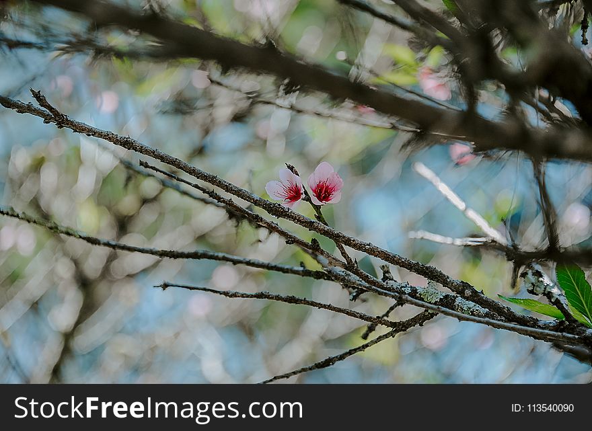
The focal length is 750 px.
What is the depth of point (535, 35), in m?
0.585
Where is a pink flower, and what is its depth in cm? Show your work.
Pixel: (325, 185)
Opposite edges: (323, 161), (327, 203)
Apparent size = √((327 − 323)² + (203 − 161)²) = 42 px
Real size ≈ 3.0 cm
Distance = focal length × real size ÷ apparent size = 750 × 3.0 ÷ 42 = 53.6 cm
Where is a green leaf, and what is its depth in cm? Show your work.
Pixel: (535, 306)
Opposite edges: (498, 295), (564, 317)
Apparent size = √((564 − 498)² + (317 − 295)²) = 70 px
Real size ≈ 4.4 cm
Distance = focal length × real size ÷ apparent size = 750 × 4.4 ÷ 70 = 47.1 cm
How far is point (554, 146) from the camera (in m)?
0.629
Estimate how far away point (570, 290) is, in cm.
47.7
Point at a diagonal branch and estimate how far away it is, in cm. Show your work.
Pixel: (288, 301)
Opposite edges: (161, 283), (399, 323)
Apparent size = √((399 − 161)² + (323 − 283)²) = 241 px
Real size ≈ 14.6 cm
Distance = focal length × real size ÷ apparent size = 750 × 14.6 ÷ 241 = 45.4 cm
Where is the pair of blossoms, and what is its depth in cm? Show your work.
Pixel: (316, 183)
Opposite edges: (265, 190), (342, 183)
Apparent size = √((342 − 265)² + (190 − 183)²) = 77 px
Real size ≈ 5.6 cm
Distance = focal length × real size ÷ apparent size = 750 × 5.6 ÷ 77 = 54.5 cm
